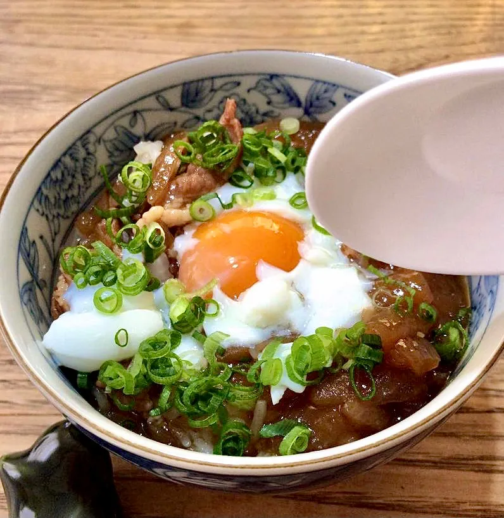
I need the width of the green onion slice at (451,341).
~11 millimetres
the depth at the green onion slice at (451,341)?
~215 millimetres
